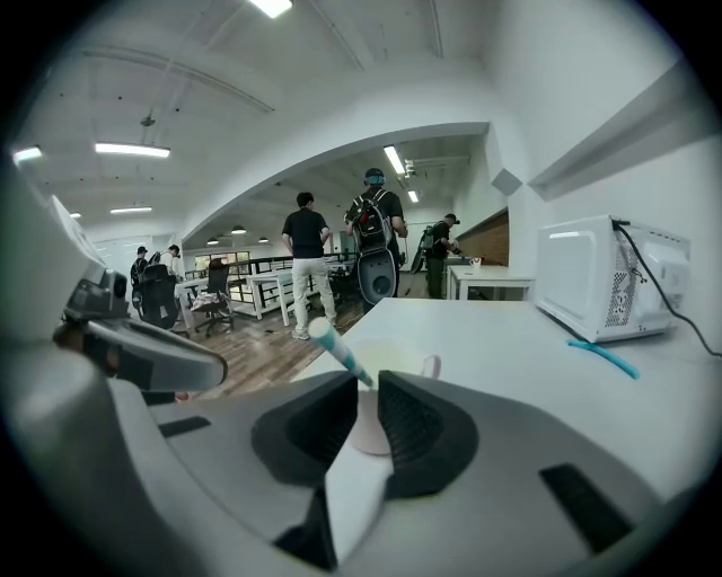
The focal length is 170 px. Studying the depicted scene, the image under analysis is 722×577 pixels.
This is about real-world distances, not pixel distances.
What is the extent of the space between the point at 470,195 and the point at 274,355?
4.210m

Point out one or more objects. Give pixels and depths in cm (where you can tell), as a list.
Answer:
- white-and-teal striped straw (335,349)
- cup (395,364): 13.5 cm

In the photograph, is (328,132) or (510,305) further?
(328,132)

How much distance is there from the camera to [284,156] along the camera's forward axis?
1.815 metres

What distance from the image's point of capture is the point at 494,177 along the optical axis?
117.2 cm

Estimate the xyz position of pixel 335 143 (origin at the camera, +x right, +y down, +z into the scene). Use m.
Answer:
(-0.315, -1.599, 1.538)

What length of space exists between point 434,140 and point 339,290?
11.241 feet

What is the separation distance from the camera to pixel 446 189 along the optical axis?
4455mm

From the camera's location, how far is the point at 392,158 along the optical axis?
9.249 feet

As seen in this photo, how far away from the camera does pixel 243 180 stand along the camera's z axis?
221.6 cm

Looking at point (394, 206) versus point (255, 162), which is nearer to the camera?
point (394, 206)

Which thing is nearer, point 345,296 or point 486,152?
point 486,152

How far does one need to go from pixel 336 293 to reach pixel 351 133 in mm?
2529

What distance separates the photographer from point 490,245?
94.21 inches

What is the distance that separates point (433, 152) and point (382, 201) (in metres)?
2.926

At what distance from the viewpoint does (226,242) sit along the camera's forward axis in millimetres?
4894

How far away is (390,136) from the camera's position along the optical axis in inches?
54.21

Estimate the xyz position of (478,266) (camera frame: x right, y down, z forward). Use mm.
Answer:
(1083, -206, 1429)
